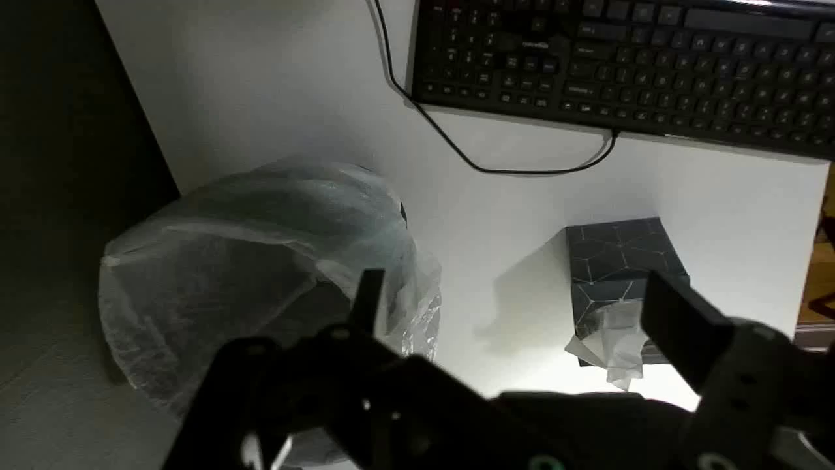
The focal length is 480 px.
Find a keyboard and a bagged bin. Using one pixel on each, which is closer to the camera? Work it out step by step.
Keyboard: pixel (702, 70), depth ≈ 47.2 cm
Bagged bin: pixel (239, 265), depth ≈ 55.3 cm
Comparison: 47.2 < 55.3
Answer: keyboard
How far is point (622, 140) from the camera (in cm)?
53.2
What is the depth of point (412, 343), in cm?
39.4
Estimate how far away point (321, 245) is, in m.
0.351
